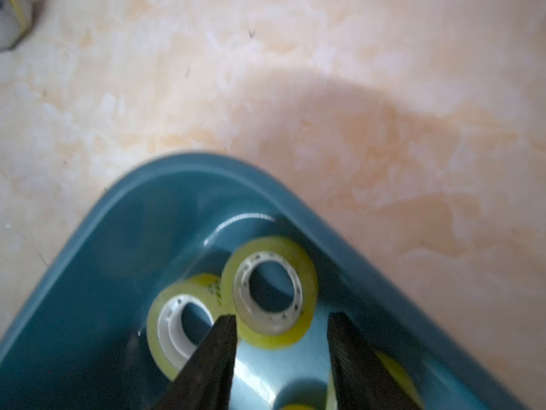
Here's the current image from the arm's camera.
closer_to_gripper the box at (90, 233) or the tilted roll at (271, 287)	the tilted roll
